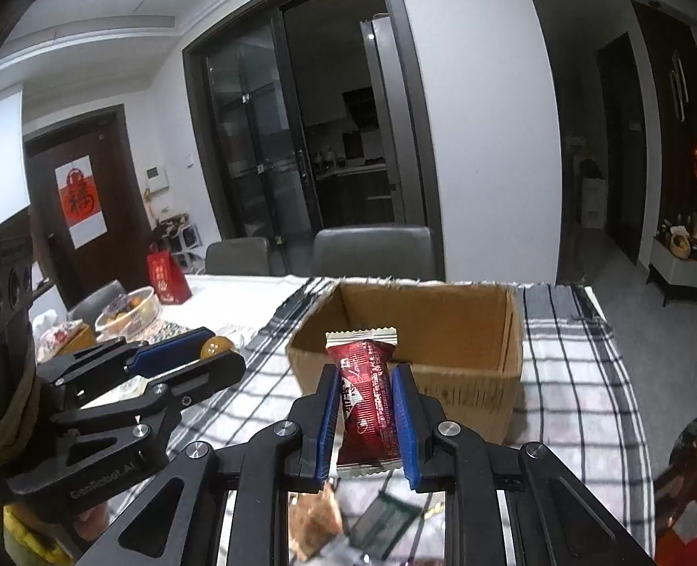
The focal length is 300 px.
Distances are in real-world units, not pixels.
> How much distance lies between the point at x=375, y=84 and the point at x=527, y=144, point to point?
0.87 m
> Please tell me the depth of the point at x=362, y=127 as seen from the camera.
3.48 m
> Depth estimate for the point at x=527, y=144, please.
0.99 m
> Estimate the distance between the camera and the point at x=591, y=145.
2.14 m
> how far away is the point at x=519, y=78 from the point at x=362, y=127
2.91 m
> does the camera sit more than 4.2 m from the point at x=563, y=78
no
> Estimate how far from the lens the point at x=519, y=78 is.
0.86 m
